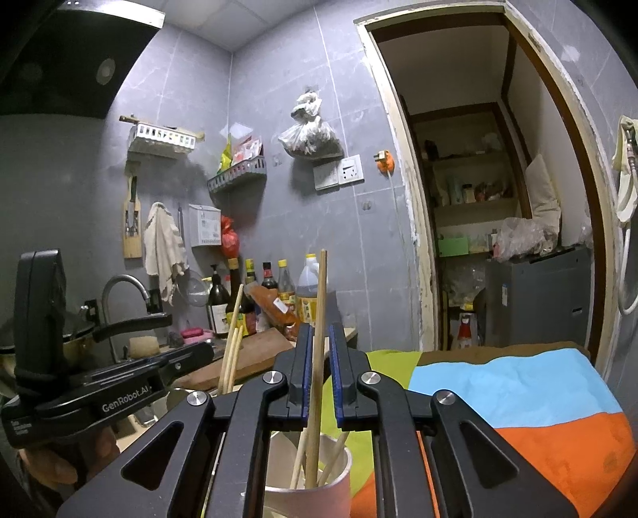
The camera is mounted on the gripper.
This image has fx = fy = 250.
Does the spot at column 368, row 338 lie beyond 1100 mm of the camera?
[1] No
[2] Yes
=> [1]
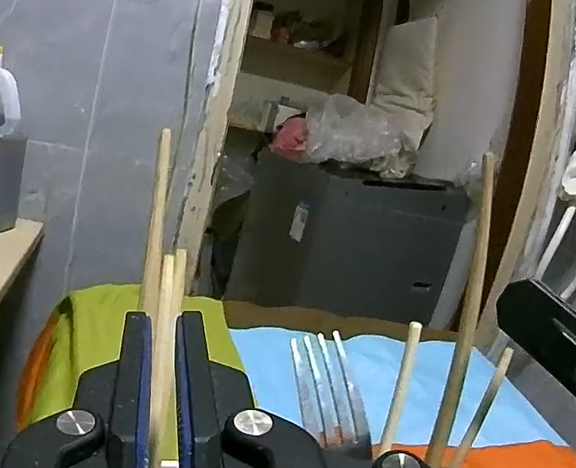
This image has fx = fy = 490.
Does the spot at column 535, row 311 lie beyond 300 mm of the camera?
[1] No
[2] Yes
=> [1]
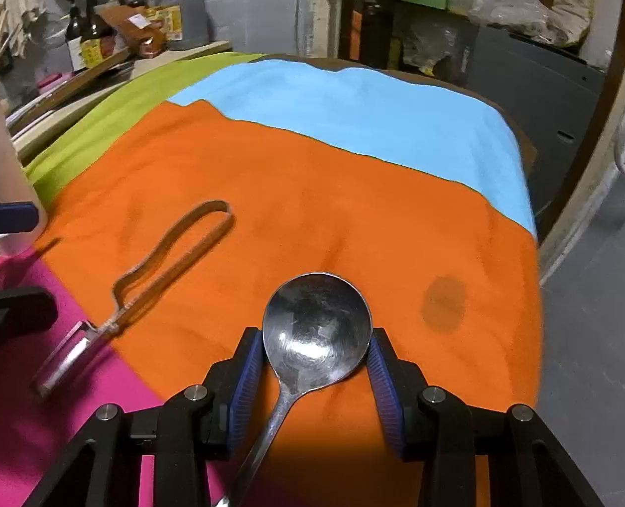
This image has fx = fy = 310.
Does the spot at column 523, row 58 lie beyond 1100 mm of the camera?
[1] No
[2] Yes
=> [1]
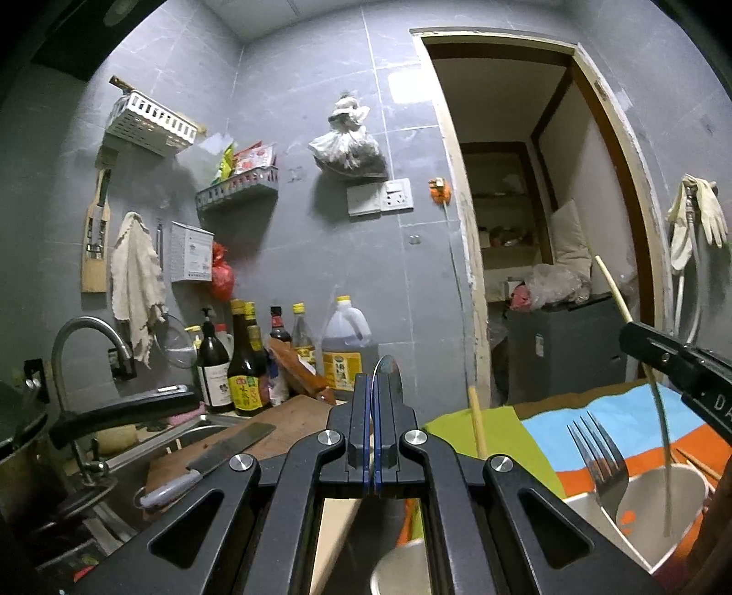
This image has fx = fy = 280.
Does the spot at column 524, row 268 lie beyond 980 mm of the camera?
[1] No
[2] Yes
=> [2]
